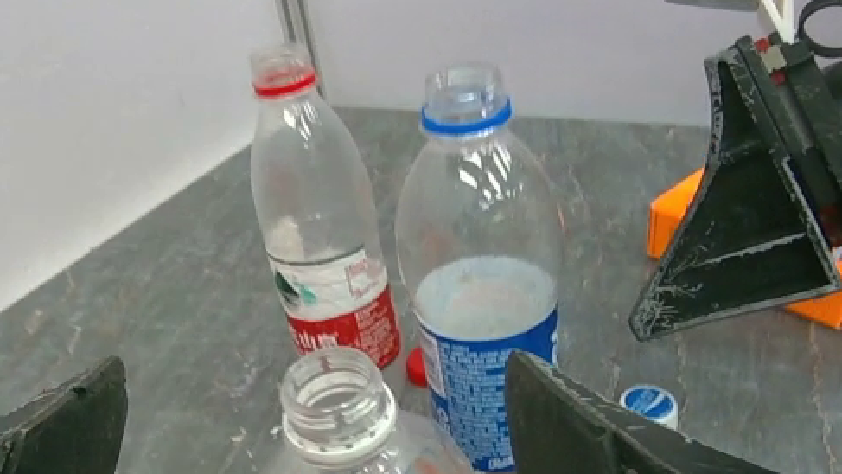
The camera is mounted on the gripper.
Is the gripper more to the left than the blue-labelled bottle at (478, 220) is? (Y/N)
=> Y
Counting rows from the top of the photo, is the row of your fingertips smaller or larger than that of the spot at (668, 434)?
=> The row number is smaller for the fingertips.
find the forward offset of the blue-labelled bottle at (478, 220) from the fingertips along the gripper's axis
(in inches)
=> Around 3.6 inches forward.
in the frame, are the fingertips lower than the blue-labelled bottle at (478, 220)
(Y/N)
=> Y.
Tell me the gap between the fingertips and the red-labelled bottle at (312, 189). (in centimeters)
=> About 20.0 centimeters.
